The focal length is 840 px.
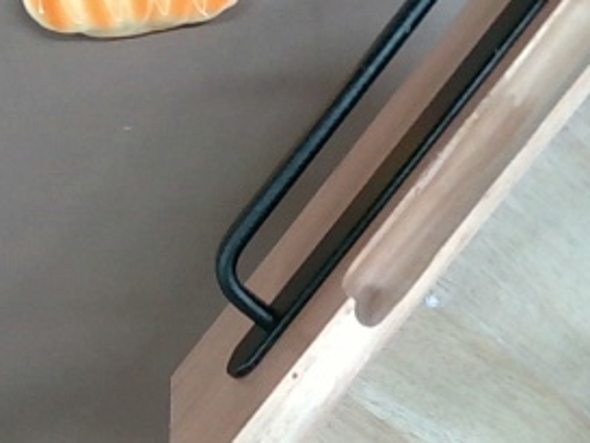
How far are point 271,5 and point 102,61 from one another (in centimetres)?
11.2

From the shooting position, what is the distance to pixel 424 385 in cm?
36.4

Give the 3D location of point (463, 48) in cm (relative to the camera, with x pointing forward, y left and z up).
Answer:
(33.2, -6.3, 6.6)

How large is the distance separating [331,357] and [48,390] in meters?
0.35

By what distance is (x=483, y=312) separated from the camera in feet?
1.19

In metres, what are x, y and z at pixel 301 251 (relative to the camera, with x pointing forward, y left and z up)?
(0.342, -0.002, -0.012)

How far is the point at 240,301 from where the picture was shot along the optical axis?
0.28 m

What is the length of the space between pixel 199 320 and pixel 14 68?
0.664 ft

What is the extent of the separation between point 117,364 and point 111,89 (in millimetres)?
180

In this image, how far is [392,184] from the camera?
0.880ft

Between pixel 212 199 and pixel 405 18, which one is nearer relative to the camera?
pixel 405 18

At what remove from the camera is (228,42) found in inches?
20.97

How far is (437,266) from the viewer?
241 mm

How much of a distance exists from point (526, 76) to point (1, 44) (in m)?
0.36

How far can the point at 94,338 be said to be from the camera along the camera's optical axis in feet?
1.77

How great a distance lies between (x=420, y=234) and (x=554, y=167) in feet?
0.43

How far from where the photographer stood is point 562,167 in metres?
0.36

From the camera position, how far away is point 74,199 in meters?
0.53

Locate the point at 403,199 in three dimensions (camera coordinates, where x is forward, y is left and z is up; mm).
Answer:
(254, -31, 6)
